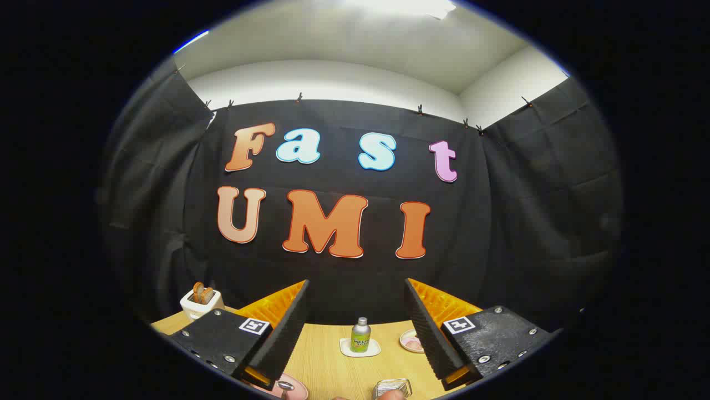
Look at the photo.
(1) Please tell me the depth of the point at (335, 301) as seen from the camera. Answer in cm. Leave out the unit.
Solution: 69.2
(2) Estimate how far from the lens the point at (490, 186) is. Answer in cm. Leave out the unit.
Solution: 88.6
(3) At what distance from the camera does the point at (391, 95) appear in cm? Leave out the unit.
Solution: 127.8
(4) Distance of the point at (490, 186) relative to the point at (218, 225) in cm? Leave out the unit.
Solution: 150.2
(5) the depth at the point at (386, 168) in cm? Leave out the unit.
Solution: 80.4
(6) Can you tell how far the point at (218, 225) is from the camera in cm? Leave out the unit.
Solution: 68.4
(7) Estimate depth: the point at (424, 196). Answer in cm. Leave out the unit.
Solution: 81.1
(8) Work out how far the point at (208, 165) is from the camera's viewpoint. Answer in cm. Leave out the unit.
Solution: 72.1
